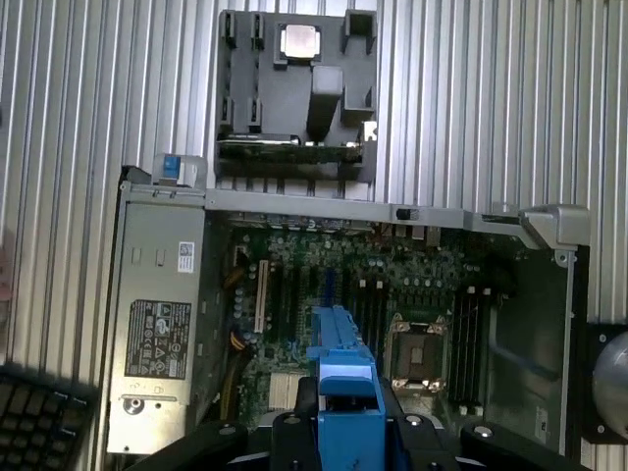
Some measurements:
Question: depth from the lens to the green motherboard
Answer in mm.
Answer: The green motherboard sits about 482 millimeters away.

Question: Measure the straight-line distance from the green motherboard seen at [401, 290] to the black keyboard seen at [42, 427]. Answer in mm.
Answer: roughly 450 millimeters

